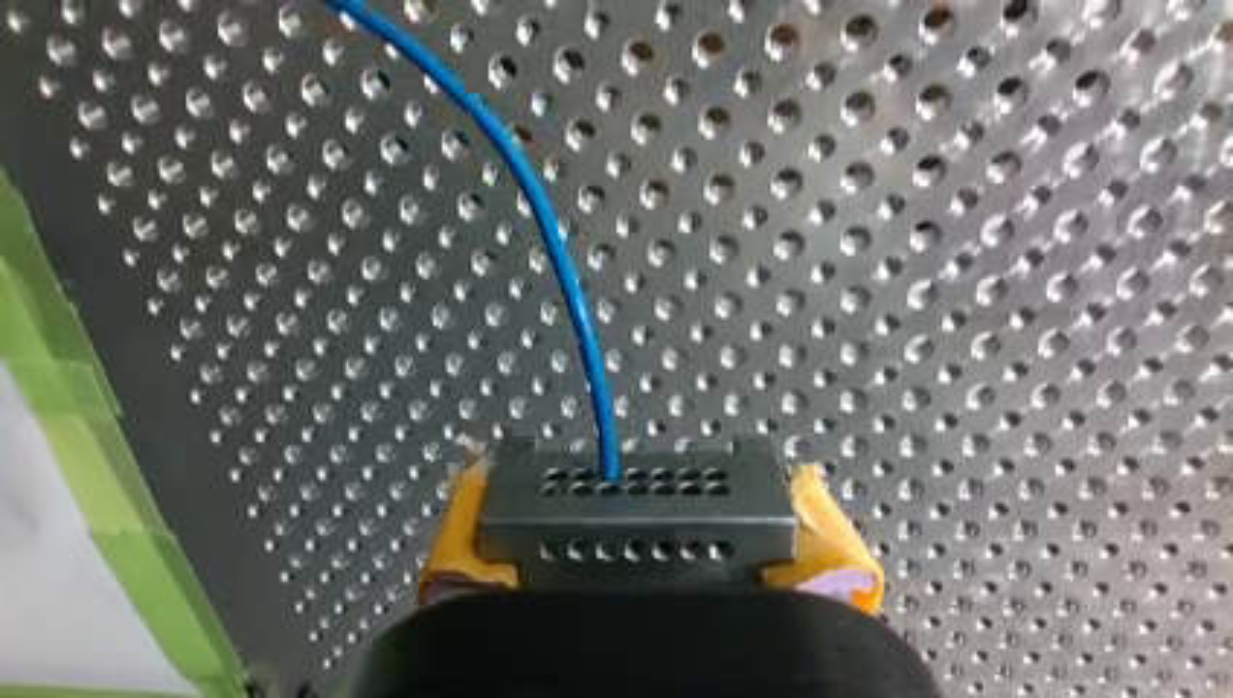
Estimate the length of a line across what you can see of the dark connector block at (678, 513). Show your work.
Physical size ≈ 4.0 cm
Opposite edges: (481, 513), (792, 513)
Size in pixels = 792 - 481 = 311 px
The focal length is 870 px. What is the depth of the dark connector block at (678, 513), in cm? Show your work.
Distance = focal length · physical size / size in pixels = 870 · 4.0 / 311 = 11.2 cm
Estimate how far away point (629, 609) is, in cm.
8.3
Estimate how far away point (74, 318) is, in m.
0.33
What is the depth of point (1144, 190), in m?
0.25
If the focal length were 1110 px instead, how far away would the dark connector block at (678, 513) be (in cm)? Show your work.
Distance = focal length · physical size / size in pixels = 1110 · 4.0 / 311 = 14.3 cm
